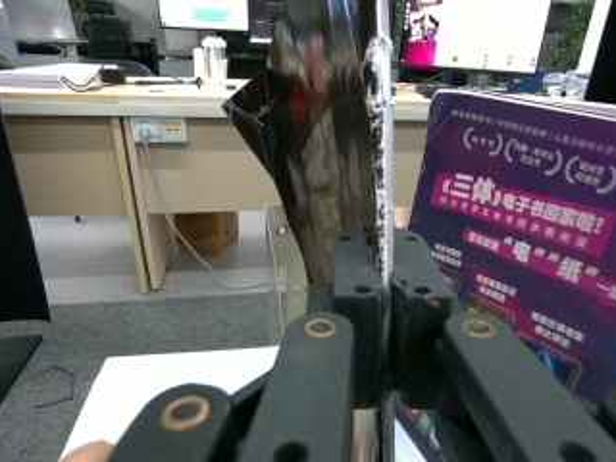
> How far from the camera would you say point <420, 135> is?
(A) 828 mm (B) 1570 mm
(B) 1570 mm
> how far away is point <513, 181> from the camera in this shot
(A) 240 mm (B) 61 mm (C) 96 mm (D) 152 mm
(A) 240 mm
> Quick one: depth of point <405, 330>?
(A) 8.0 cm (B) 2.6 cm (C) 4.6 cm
(A) 8.0 cm
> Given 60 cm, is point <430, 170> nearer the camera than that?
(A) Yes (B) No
(A) Yes
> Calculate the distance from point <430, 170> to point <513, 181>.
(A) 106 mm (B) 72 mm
(B) 72 mm
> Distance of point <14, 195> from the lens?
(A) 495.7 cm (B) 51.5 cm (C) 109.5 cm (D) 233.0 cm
(C) 109.5 cm
